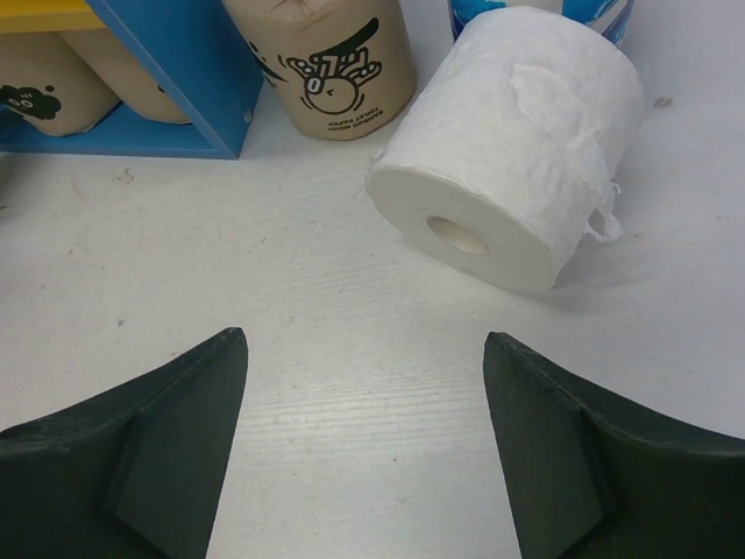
From the viewpoint of someone looking out from the camera, is the plain white cylindrical paper-towel roll at [495, 168] on their right or left?
Right.
Is the plain white cylindrical paper-towel roll at [495, 168]'s pixel x-coordinate greater than half the image width?
Yes.
Zoomed in at the bottom of this image and scrolling up, which of the plain white cylindrical paper-towel roll at [495, 168] or the printed tan roll at [331, 47] comes into view first?
The plain white cylindrical paper-towel roll.
